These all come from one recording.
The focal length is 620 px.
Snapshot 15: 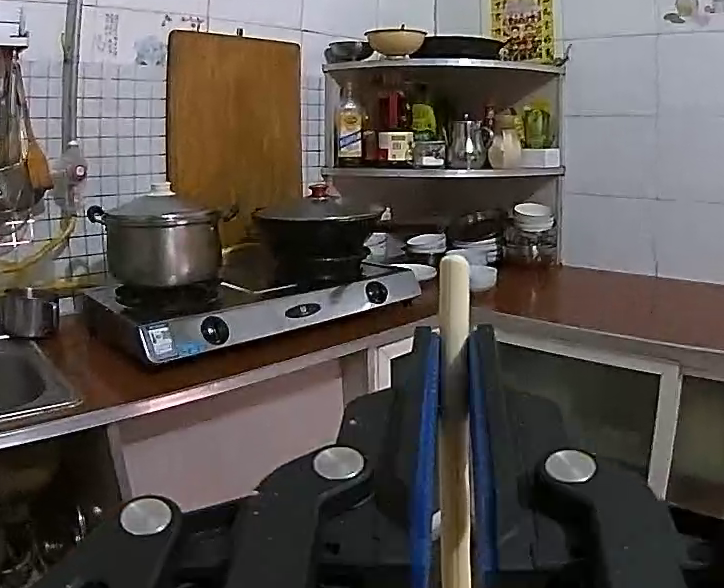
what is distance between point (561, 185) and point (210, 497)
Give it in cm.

Approx. 142 cm

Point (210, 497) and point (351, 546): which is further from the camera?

Point (210, 497)

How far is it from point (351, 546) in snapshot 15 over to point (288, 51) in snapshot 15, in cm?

Approx. 180 cm

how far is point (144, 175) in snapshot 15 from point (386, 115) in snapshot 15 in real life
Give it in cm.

Approx. 75 cm

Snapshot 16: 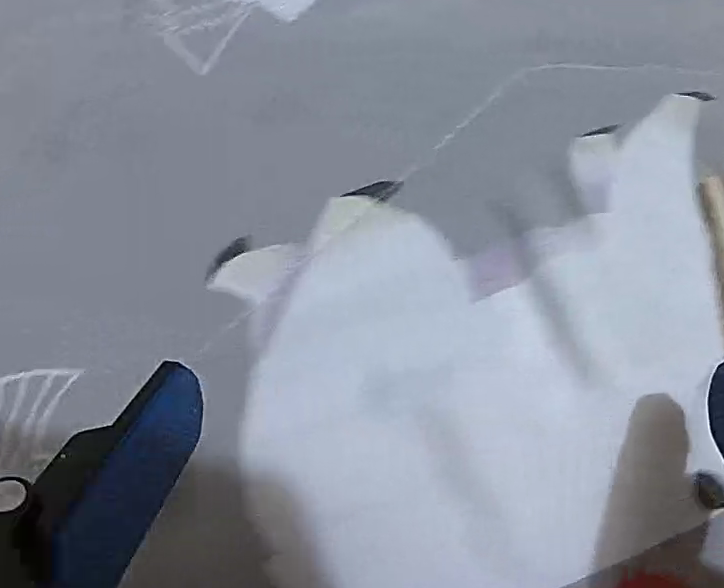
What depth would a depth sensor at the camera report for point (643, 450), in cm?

Approx. 12 cm

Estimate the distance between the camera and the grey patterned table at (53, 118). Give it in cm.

Approx. 20 cm

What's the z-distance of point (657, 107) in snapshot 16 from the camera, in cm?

Approx. 16 cm

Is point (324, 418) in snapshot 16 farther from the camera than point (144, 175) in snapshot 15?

No

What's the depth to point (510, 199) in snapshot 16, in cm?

Approx. 16 cm

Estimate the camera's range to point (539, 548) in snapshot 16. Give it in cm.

Approx. 11 cm

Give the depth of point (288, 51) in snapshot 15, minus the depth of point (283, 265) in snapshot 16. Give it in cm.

155 cm

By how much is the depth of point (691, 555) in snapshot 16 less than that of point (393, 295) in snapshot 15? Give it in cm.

134 cm

